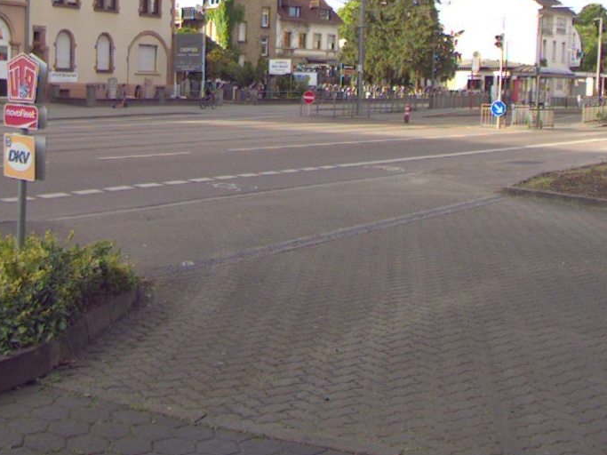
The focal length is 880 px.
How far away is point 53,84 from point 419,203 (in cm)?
3480

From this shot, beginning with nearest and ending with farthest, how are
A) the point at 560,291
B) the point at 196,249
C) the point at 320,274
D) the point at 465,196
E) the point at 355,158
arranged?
the point at 560,291, the point at 320,274, the point at 196,249, the point at 465,196, the point at 355,158

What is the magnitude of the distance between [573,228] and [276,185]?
17.9 feet

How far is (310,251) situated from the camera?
9.07 metres

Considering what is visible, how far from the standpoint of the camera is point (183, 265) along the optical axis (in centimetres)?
825

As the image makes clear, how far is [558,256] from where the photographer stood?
910 cm

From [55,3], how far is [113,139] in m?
25.2

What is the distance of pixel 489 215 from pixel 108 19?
39.5 meters

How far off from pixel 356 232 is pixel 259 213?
172cm

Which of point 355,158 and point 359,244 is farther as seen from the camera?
point 355,158

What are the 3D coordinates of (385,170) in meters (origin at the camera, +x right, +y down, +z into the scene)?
(1.55, -1.11, 17.96)

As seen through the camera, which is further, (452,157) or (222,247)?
(452,157)

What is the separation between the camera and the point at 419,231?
10.6 metres

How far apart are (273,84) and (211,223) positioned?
52.4 metres

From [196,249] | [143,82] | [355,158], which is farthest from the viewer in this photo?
[143,82]

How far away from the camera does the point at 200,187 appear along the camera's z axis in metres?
14.2

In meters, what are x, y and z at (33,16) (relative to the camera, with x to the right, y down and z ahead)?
(-13.73, -10.31, 42.53)

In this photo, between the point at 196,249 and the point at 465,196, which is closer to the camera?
the point at 196,249

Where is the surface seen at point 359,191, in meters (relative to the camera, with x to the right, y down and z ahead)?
(0.83, -0.57, 14.33)

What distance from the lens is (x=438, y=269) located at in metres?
8.40

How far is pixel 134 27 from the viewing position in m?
49.5

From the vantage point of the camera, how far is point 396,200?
43.3ft

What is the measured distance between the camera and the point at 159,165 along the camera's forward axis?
54.8 feet
